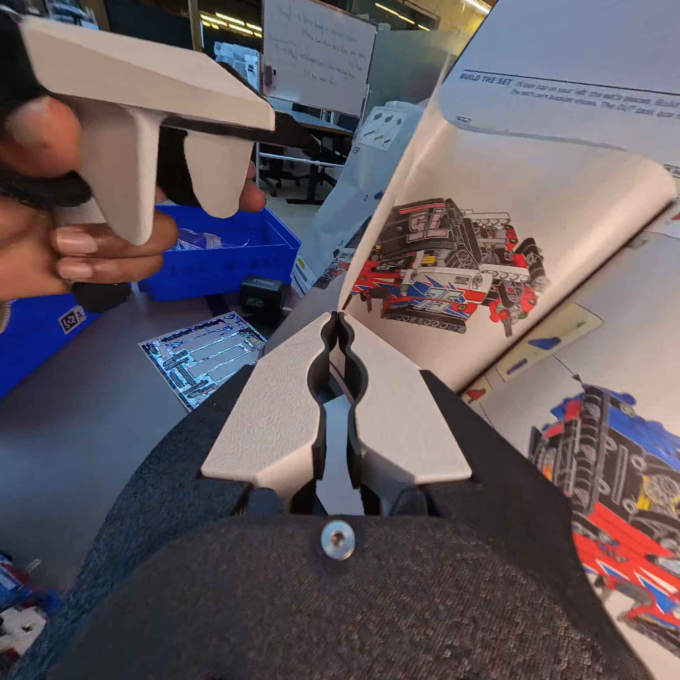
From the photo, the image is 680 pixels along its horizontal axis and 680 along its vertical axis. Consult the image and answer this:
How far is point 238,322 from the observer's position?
0.516 metres

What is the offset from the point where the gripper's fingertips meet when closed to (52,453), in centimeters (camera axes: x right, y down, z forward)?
(-30.6, 13.5, 15.0)

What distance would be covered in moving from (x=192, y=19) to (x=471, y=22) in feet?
15.332

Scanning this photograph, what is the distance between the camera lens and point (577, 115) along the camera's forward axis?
17.1 centimetres

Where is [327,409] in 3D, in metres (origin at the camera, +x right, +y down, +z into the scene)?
(-0.018, 0.098, 0.405)

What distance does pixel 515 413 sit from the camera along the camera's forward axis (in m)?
0.153

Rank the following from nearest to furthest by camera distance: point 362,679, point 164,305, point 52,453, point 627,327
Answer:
1. point 362,679
2. point 627,327
3. point 52,453
4. point 164,305

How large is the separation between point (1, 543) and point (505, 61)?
55.4 centimetres

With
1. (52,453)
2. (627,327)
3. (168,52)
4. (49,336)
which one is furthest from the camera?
(49,336)

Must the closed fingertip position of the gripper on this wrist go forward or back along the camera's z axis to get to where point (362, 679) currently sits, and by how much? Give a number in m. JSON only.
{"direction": "back", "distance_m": 0.116}

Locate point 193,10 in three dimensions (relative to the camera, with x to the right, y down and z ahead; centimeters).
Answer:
(-251.9, -567.7, 492.0)

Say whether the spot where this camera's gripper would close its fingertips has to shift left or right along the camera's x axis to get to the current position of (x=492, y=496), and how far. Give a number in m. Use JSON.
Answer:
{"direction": "right", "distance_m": 0.032}

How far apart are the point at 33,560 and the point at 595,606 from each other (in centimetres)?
38.5

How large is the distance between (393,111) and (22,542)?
501 mm

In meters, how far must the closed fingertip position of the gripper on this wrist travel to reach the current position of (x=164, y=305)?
0.482

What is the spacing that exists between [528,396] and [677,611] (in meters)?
0.092

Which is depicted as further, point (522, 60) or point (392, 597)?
point (522, 60)

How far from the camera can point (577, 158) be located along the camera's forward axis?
142 millimetres

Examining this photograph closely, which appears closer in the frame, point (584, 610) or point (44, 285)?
point (584, 610)

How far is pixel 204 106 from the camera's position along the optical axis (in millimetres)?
81

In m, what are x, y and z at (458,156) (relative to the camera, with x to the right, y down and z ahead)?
(0.075, -0.116, 0.179)

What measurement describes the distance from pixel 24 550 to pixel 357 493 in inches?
11.88

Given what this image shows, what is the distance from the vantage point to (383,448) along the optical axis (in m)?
0.069

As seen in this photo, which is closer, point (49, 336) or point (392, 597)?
point (392, 597)

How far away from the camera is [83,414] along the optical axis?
1.114ft

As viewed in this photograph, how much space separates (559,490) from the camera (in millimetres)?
131

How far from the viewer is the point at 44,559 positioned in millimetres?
242
